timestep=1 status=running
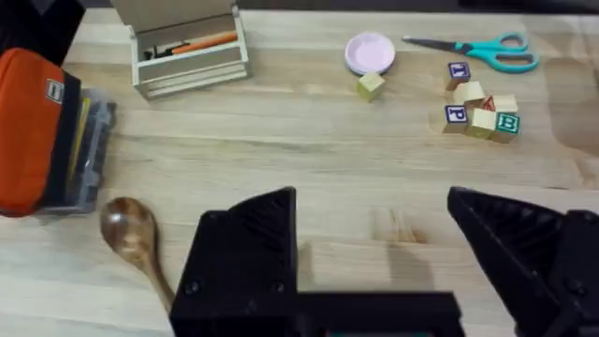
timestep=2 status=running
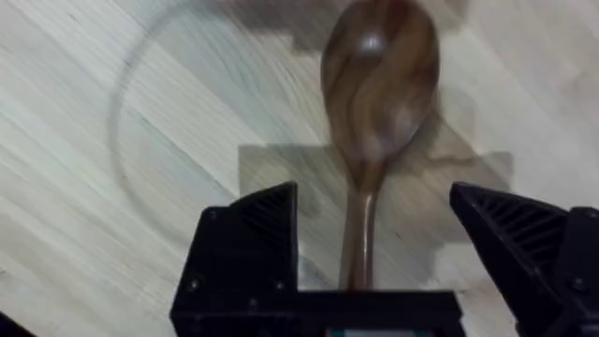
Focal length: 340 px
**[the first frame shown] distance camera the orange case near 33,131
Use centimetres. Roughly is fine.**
43 cm

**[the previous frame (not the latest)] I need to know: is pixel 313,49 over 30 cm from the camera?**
Yes

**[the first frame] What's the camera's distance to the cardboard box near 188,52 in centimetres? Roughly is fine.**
59 cm

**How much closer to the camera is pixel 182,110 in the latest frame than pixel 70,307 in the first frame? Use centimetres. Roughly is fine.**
21 cm

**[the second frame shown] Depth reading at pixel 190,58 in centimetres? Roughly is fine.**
22 cm

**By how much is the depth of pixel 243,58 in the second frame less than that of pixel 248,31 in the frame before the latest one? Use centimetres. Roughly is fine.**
40 cm

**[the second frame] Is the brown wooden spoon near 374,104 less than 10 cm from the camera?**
No

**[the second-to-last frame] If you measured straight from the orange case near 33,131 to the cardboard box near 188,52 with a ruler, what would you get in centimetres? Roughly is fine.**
26 cm

